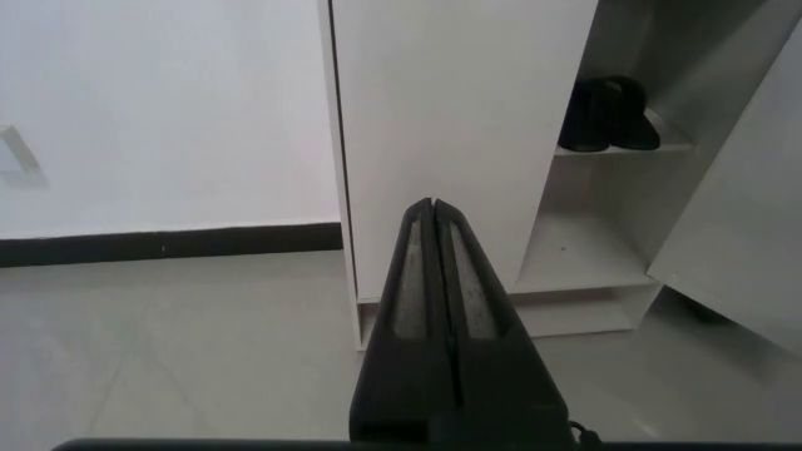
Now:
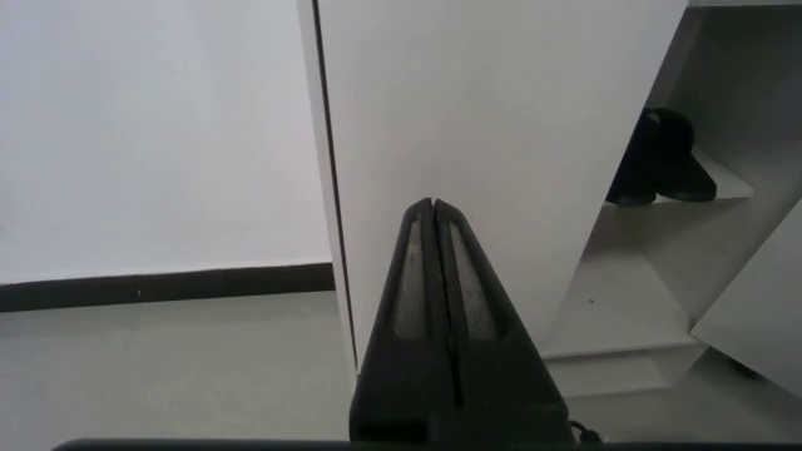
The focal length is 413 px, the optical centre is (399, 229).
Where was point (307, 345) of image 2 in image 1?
[314, 293]
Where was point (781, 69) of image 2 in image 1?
[710, 40]
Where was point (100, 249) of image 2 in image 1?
[131, 207]
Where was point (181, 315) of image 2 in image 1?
[200, 268]
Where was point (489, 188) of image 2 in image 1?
[464, 125]
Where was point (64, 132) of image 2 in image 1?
[107, 97]
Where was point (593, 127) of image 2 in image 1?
[544, 74]
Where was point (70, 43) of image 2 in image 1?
[118, 18]
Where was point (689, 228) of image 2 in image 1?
[646, 183]
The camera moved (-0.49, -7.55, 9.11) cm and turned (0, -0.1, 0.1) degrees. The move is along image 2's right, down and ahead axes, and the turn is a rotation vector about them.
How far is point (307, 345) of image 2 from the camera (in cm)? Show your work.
Match in image 1: (314, 293)
Lens distortion: small
With the camera's turn undone = (314, 293) rotated by (0, 0.1, -0.1) degrees = (315, 293)
Disparity in y = 293 - 345 = -52 px
Pixels from centre = 293 - 229 = 64 px
Depth = (focal length · move down - pixels from centre · move ahead) / disparity = (413 · (-7.55) - 64 · 9.11) / (-52) = (-3118.15 - 583.04) / (-52) = -3701.19 / (-52) = 71.2 cm
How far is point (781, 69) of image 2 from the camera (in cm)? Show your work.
Match in image 1: (710, 40)
Lens distortion: small
With the camera's turn undone = (710, 40) rotated by (0, 0.1, -0.1) degrees = (711, 39)
Disparity in x = 711 - 781 = -70 px
Pixels from centre = 711 - 399 = 312 px
Depth = (focal length · move right - pixels from centre · move ahead) / disparity = (413 · (-0.49) - 312 · 9.11) / (-70) = (-202.37 - 2842.32) / (-70) = -3044.69 / (-70) = 43.5 cm
